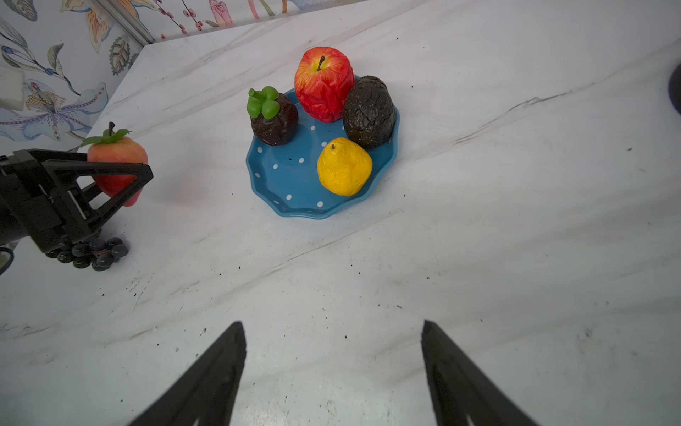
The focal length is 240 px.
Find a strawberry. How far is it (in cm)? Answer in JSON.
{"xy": [114, 148], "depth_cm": 25.6}
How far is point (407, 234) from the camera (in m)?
0.244
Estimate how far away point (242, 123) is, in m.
0.386
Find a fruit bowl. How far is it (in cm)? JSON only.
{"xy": [282, 167], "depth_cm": 31.4}
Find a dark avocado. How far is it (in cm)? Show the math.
Position in the image: (370, 117)
Endpoints: (343, 118), (393, 106)
Size in pixels = √((393 - 343)² + (118 - 106)²) = 51 px
Physical size ≈ 5.3 cm
Depth = focal length · physical size / size in pixels = 240 · 5.3 / 51 = 24.9 cm
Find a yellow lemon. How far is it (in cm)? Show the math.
Position in the image: (344, 163)
Endpoints: (330, 190), (357, 144)
Size in pixels = √((357 - 330)² + (190 - 144)²) = 53 px
Physical size ≈ 5.1 cm
Depth = focal length · physical size / size in pixels = 240 · 5.1 / 53 = 23.1 cm
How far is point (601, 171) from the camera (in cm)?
21.3
